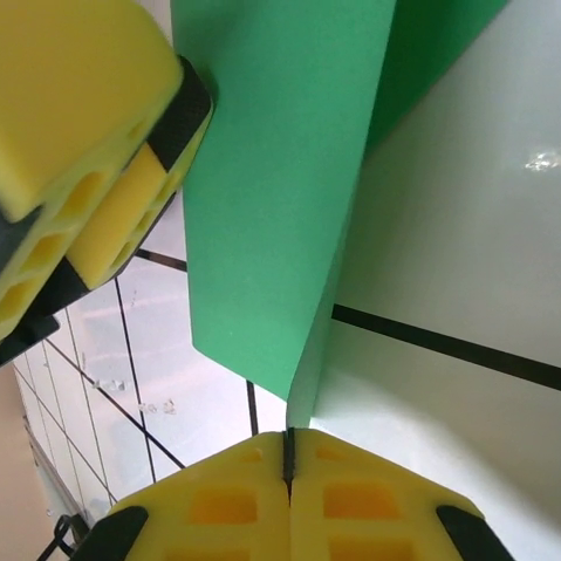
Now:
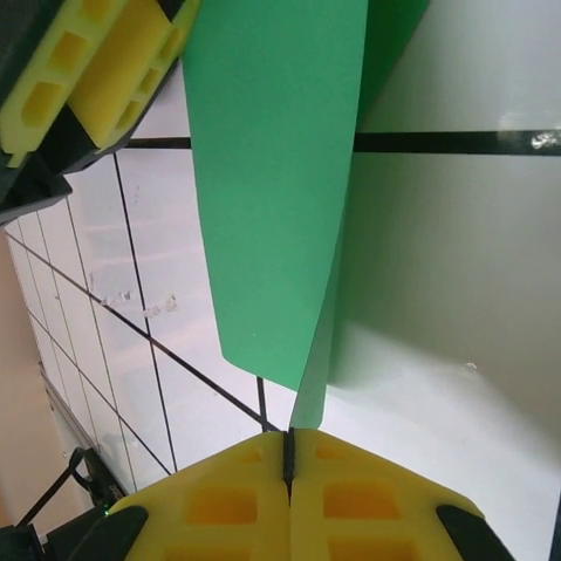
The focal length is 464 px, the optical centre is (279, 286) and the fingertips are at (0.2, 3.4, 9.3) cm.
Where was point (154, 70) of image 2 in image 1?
[150, 211]
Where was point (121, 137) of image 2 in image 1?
[115, 272]
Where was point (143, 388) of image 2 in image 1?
[136, 473]
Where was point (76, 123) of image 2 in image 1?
[72, 271]
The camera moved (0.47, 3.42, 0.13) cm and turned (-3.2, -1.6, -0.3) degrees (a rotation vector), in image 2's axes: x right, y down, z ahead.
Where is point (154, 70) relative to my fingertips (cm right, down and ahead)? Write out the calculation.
In image 1: (150, 211)
Lens distortion: small
Without the rotation = (150, 211) rotated by (3.2, 1.6, 0.3) degrees = (163, 184)
Parallax in y = 184 - 70 = 114 px
Pixels from centre = 184 - 286 = -102 px
Depth = (focal length * move down - pixels from centre * move ahead) / parallax = (464 * 3.42 - (-102) * 0.13) / 114 = (1586.88 - (-13.26)) / 114 = 1600.14 / 114 = 14.0 cm
Right of the camera = (x - centre x) * depth / focal length = (154 - 279) * 14.0 / 464 = -3.8 cm
Down from the camera = (y - centre y) * depth / focal length = (70 - 286) * 14.0 / 464 = -6.5 cm
From the fingertips = (right, down, depth) - fingertips = (-3.8, -6.5, 14.0) - (0.2, 3.4, 9.3) = (-4.0, -9.9, 4.7) cm
Between the fingers? no
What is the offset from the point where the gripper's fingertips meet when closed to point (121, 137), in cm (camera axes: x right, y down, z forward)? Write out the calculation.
In image 1: (115, 272)
Lens distortion: small
Without the rotation = (115, 272) rotated by (3.2, 1.6, 0.3) degrees = (129, 245)
Parallax in y = 245 - 137 = 108 px
Pixels from centre = 245 - 286 = -41 px
Depth = (focal length * move down - pixels from centre * move ahead) / parallax = (464 * 3.42 - (-41) * 0.13) / 108 = (1586.88 - (-5.33)) / 108 = 1592.21 / 108 = 14.7 cm
Right of the camera = (x - centre x) * depth / focal length = (121 - 279) * 14.7 / 464 = -5.0 cm
Down from the camera = (y - centre y) * depth / focal length = (137 - 286) * 14.7 / 464 = -4.7 cm
From the fingertips = (right, down, depth) - fingertips = (-5.0, -4.7, 14.7) - (0.2, 3.4, 9.3) = (-5.2, -8.1, 5.4) cm
Between the fingers? no
